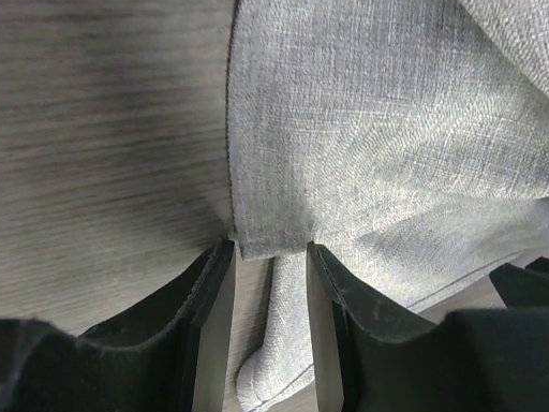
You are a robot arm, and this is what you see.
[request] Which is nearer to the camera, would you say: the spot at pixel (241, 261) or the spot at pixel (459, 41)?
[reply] the spot at pixel (459, 41)
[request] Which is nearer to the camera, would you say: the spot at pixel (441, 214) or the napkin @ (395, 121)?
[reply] the napkin @ (395, 121)
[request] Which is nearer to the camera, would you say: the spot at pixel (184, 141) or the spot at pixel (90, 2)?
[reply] the spot at pixel (90, 2)
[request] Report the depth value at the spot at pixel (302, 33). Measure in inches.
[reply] roughly 4.5 in
